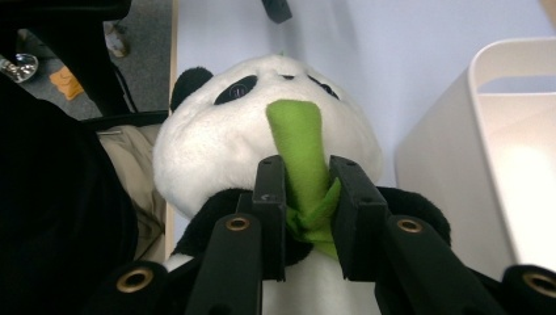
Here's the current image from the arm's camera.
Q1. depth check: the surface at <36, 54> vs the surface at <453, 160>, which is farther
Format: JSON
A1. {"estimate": "surface at <36, 54>"}

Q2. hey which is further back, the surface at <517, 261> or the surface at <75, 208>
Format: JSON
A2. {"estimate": "surface at <75, 208>"}

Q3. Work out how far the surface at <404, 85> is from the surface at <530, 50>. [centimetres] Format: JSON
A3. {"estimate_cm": 16.2}

